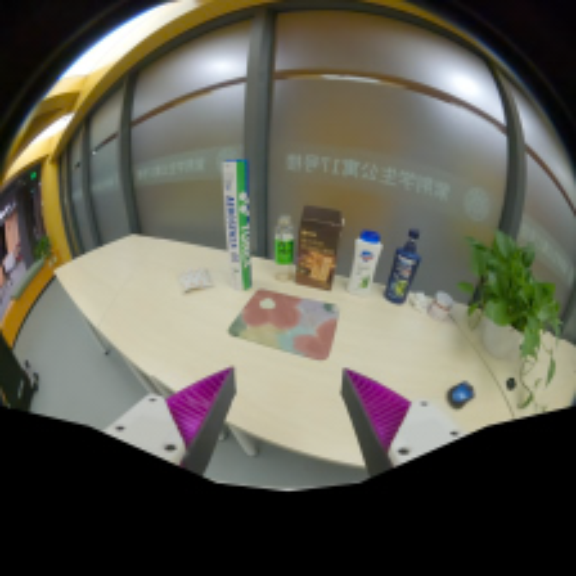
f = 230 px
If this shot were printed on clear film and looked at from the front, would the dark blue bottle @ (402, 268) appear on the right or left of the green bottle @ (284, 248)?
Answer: right
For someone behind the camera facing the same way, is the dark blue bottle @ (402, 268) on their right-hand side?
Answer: yes
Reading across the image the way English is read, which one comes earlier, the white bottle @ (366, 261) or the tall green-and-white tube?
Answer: the tall green-and-white tube
